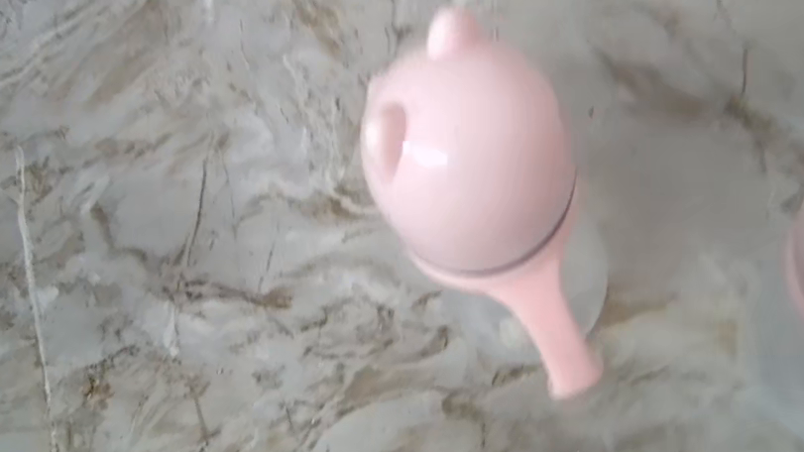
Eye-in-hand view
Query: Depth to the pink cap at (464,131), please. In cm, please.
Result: 18.5cm or so.
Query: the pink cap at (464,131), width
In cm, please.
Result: Something like 7.1cm.
